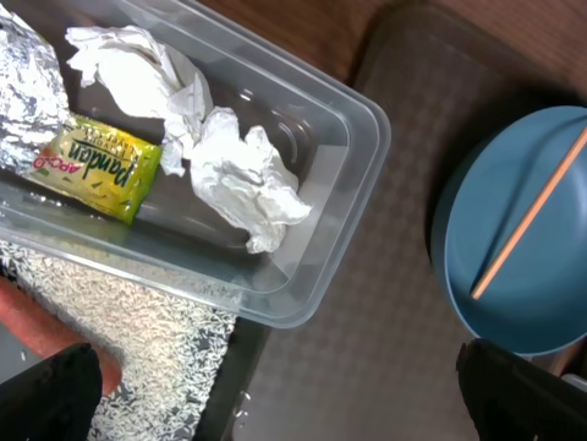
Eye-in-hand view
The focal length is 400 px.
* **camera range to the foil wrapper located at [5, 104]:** 23 cm
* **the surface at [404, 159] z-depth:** 33 cm
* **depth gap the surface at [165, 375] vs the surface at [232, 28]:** 12 cm
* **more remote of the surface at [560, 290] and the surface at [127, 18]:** the surface at [560, 290]
